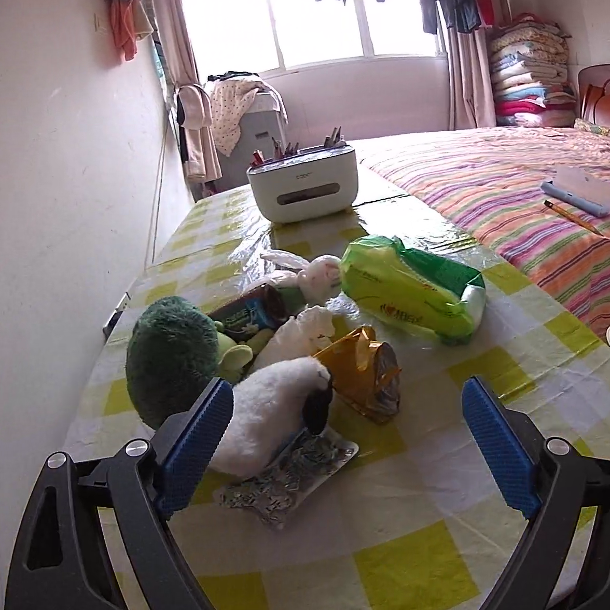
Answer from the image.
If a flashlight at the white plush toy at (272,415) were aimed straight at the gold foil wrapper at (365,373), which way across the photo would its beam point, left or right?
right
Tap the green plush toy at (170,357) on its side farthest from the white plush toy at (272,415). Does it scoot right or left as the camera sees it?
right
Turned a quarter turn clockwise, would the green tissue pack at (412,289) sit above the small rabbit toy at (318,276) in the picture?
no
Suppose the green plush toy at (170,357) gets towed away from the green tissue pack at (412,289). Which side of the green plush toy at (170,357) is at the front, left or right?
left
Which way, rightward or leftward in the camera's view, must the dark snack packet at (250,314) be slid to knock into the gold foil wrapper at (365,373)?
rightward
